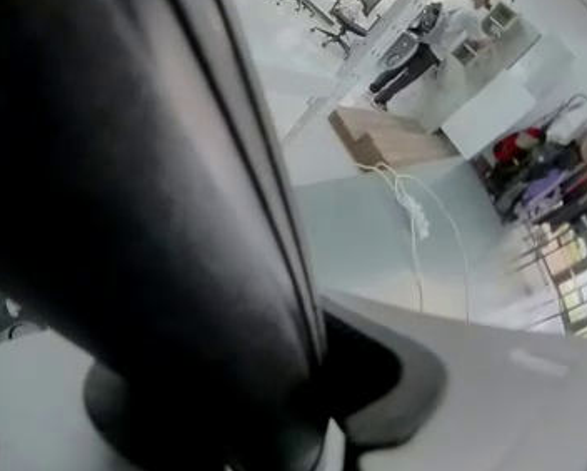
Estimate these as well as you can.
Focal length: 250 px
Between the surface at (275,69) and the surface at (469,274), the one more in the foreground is the surface at (275,69).
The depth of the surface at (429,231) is 4.0 feet.
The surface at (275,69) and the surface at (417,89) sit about 11.1 feet from each other.
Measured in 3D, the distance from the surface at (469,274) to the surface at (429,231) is 1.4 feet.
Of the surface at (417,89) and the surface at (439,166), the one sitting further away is the surface at (417,89).
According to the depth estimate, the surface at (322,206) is 2.7 feet from the camera.
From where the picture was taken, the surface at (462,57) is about 7.5 feet away.
